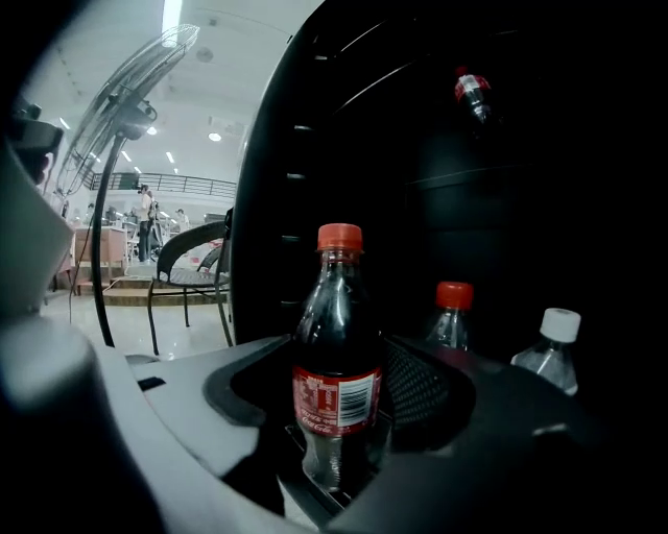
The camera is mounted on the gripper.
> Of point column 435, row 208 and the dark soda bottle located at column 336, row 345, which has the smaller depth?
The dark soda bottle located at column 336, row 345 is closer.
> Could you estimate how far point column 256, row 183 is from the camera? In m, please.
0.149 m from the camera.
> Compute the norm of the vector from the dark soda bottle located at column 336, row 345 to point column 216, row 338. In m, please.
I'd say 1.129 m.
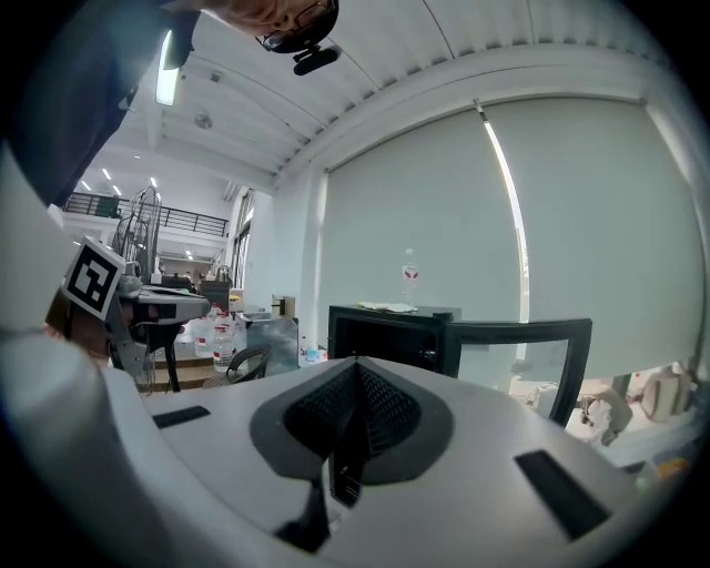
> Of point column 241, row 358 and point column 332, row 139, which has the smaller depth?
Point column 241, row 358 is closer.
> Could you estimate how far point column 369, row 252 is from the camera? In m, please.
1.494 m from the camera.
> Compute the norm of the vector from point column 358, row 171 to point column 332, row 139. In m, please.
I'd say 0.586 m.
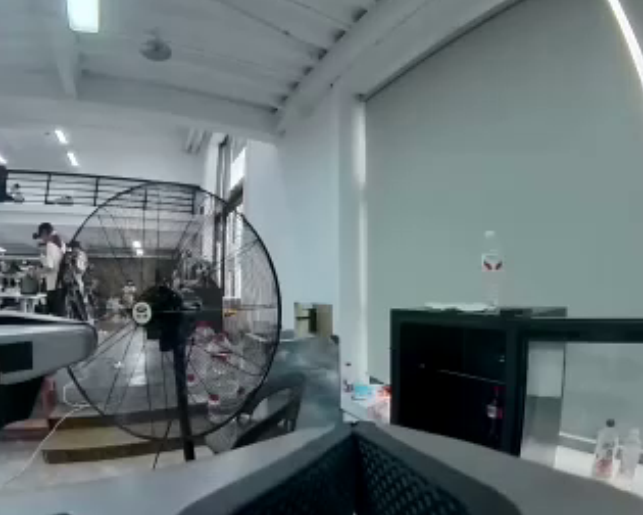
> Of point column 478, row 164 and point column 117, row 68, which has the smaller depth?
Point column 478, row 164 is closer.
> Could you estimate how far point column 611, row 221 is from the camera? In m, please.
0.912 m from the camera.
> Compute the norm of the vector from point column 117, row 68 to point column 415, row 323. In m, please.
I'd say 3.390 m.
